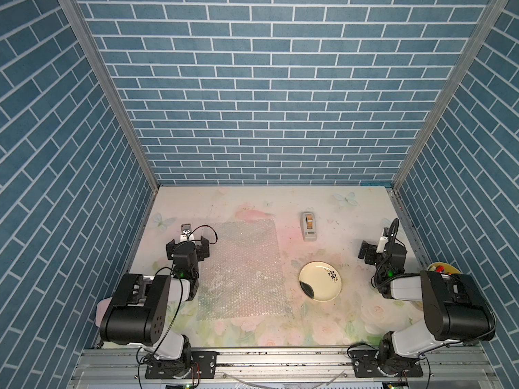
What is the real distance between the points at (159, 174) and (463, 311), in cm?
121.8
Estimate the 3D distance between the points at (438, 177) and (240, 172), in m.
0.830
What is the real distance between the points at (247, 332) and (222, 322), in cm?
8.9
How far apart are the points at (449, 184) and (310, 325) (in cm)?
70.4
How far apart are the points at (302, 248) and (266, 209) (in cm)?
25.1
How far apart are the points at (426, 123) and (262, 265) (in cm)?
86.0
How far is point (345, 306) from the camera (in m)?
0.870
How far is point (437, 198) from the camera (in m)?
0.978
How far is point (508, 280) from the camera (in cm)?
69.3
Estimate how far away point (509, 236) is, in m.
0.688
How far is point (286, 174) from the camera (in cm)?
122.5
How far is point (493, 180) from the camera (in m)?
0.740
